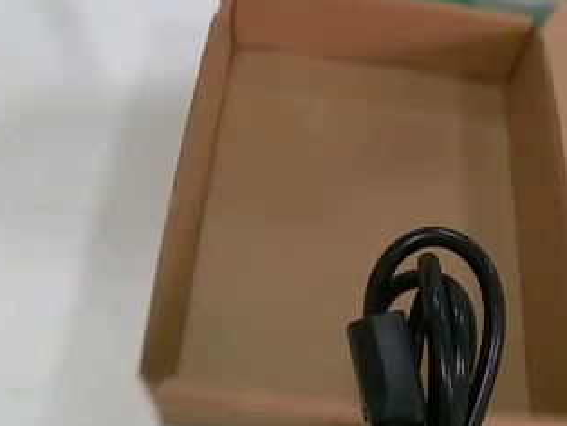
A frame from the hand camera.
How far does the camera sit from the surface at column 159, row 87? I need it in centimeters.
It's about 43.5 cm away.
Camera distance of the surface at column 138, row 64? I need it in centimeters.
Roughly 44.6 cm.
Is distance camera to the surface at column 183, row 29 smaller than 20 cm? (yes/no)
No
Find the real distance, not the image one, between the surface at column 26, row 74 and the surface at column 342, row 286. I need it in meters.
Just about 0.227 m.
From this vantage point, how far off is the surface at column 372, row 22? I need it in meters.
Around 0.419 m.
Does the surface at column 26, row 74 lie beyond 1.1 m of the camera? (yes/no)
No
